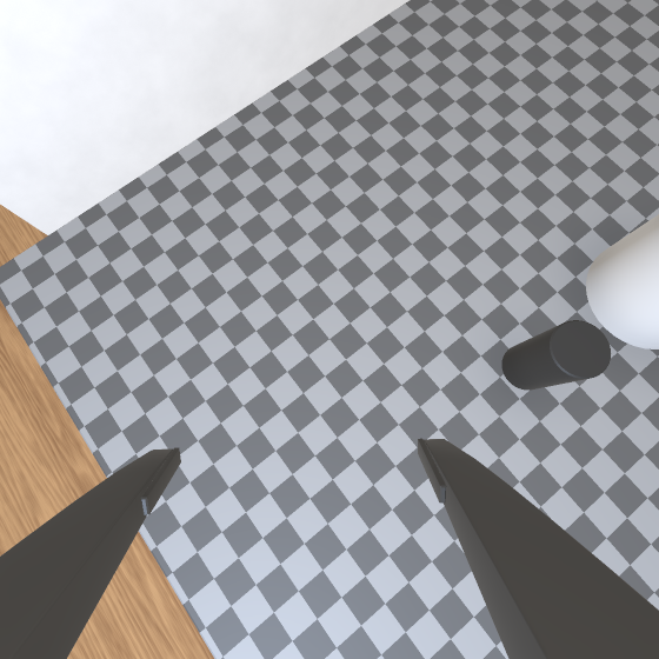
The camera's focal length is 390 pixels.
> Estimate depth: the cylinder at (558, 357). Say it as you would aloud.
twenty-two centimetres
> Which is the closer of the two, the surface at (122, 159) or the surface at (44, 441)?
the surface at (122, 159)
> Is the surface at (253, 556) or is the surface at (225, 244) the farther one from the camera?
the surface at (225, 244)
